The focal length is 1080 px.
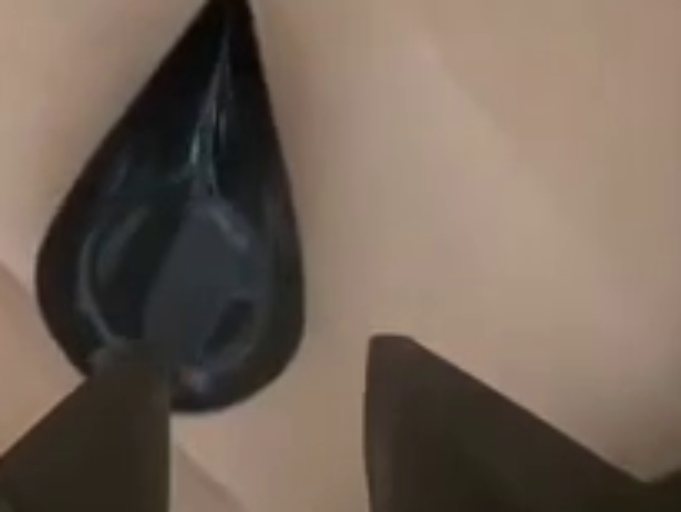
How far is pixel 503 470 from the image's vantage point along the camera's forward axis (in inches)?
3.12

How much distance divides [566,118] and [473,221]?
2.4 cm

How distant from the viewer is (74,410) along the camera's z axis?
3.30 inches

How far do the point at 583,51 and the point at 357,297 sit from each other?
59 millimetres

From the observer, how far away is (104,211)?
0.603 feet

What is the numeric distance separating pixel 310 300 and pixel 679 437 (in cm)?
7.2

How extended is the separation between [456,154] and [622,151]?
0.03m

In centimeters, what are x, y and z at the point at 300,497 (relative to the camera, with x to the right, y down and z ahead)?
(-0.9, 5.0, 22.7)

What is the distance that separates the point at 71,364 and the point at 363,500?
0.218 feet

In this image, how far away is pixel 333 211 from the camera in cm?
19.4

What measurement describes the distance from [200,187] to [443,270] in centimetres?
4.8

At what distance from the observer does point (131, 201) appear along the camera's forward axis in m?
0.18

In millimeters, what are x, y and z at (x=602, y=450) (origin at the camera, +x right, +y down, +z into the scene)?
(48, 36, 215)

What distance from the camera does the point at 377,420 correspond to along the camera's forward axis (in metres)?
0.10

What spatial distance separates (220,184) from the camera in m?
0.18

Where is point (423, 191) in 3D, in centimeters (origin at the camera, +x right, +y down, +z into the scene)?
(1.3, -1.1, 19.1)

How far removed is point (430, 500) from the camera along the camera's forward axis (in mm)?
89

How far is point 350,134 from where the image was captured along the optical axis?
0.19 m
